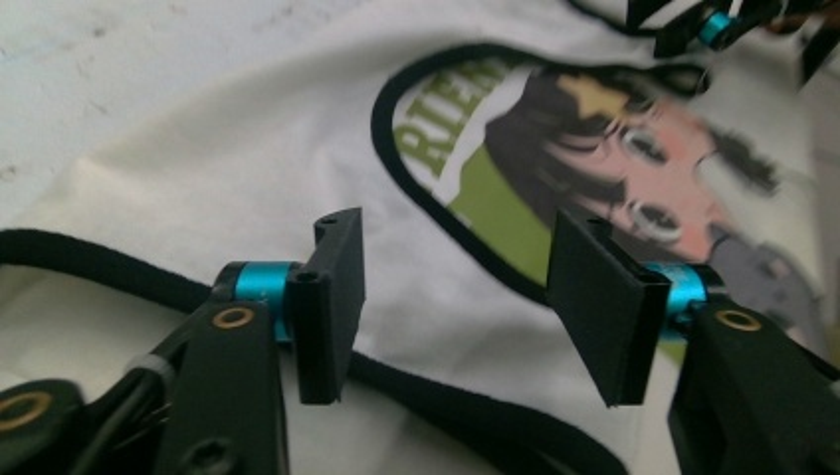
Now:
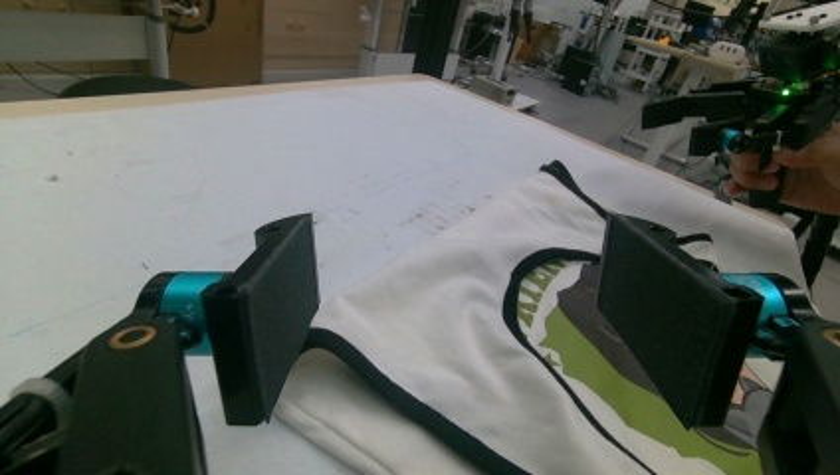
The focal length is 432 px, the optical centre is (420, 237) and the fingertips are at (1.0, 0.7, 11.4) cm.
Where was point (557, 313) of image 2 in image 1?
[481, 156]
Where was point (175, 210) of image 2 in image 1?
out of view
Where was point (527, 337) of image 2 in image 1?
[432, 193]
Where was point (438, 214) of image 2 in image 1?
[320, 8]
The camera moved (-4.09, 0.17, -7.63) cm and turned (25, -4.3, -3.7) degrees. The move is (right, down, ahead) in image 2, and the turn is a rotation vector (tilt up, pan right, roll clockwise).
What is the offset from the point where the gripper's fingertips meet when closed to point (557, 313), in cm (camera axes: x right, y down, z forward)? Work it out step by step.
In image 1: (481, 156)
Lens distortion: small
Corrected for the turn = (481, 156) rotated by (-25, 4.3, 3.7) degrees = (515, 353)
Shift in x = 515 − 557 = -42 px
Pixels from centre = 515 − 420 = 95 px
Depth = (focal length × move right − pixels from centre × move ahead) ÷ shift = (432 × (-4.09) − 95 × (-7.63)) ÷ (-42) = (-1766.88 − (-724.85)) ÷ (-42) = -1042.03 ÷ (-42) = 24.8 cm
Right of the camera = (x − centre x) × depth ÷ focal length = (557 − 420) × 24.8 ÷ 432 = 7.9 cm
Down from the camera = (y − centre y) × depth ÷ focal length = (313 − 237) × 24.8 ÷ 432 = 4.4 cm
Offset = (right, down, depth) − fingertips = (7.9, 4.4, 24.8) − (1.0, 0.7, 11.4) = (6.9, 3.7, 13.4) cm
Between the fingers? no
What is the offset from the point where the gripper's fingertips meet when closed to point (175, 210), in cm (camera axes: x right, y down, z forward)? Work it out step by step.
In image 1: out of view, so can't triangulate
Estimated depth ≈ 24.6 cm
Right of the camera ≈ -14.1 cm
Down from the camera ≈ -1.5 cm
Offset = (right, down, depth) − fingertips = (-14.1, -1.5, 24.6) − (1.0, 0.7, 11.4) = (-15.1, -2.2, 13.2) cm
Between the fingers? no
